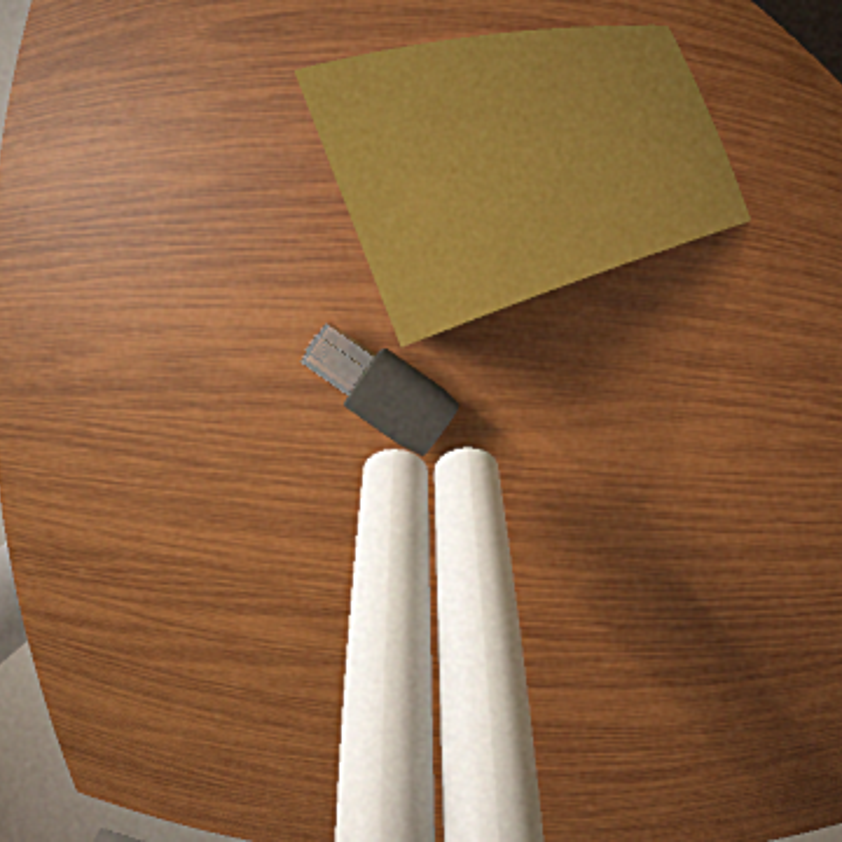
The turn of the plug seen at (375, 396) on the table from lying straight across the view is 35°.
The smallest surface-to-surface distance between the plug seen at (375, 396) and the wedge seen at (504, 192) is 0.6 cm.
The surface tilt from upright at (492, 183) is 68°.
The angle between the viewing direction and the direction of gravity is 11°.
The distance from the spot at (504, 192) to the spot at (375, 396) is 5.6 cm.
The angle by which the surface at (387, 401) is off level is 0°.
